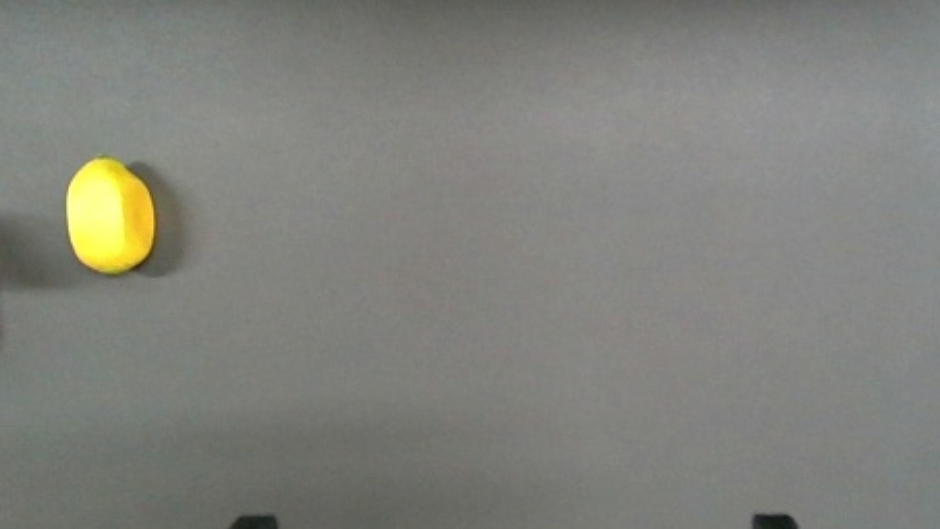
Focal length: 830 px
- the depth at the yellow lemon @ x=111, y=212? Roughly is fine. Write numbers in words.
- Five hundred forty millimetres
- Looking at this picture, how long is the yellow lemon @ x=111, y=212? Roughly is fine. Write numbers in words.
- Seventy-six millimetres
